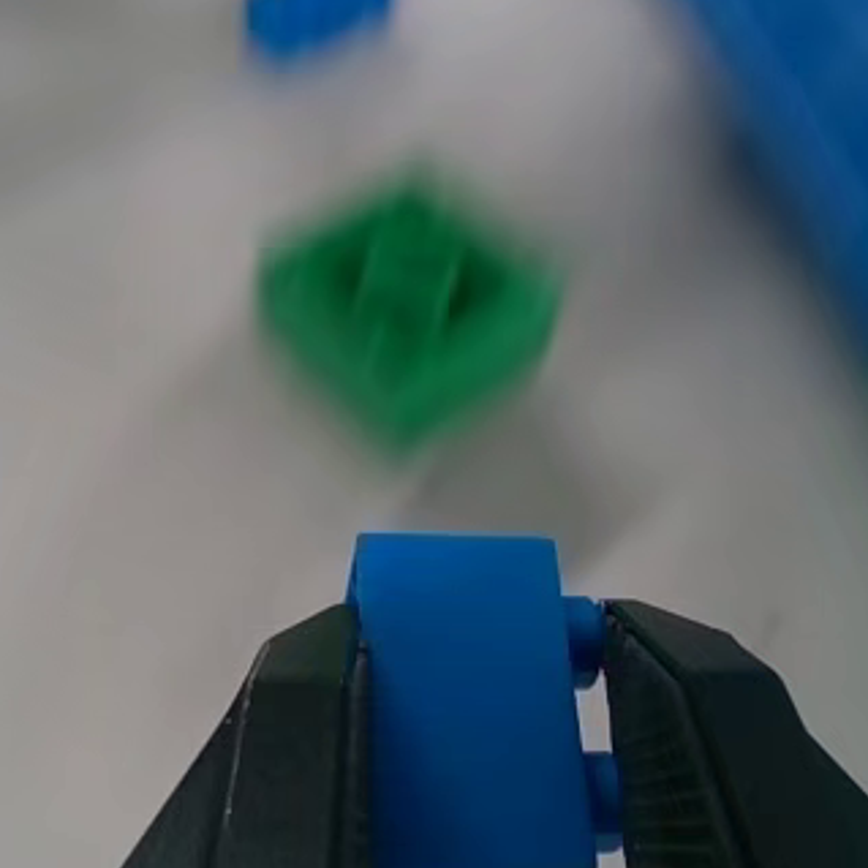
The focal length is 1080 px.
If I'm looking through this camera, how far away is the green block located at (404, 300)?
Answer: Depth: 15.5 cm.
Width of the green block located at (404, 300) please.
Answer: It measures about 3.6 cm.
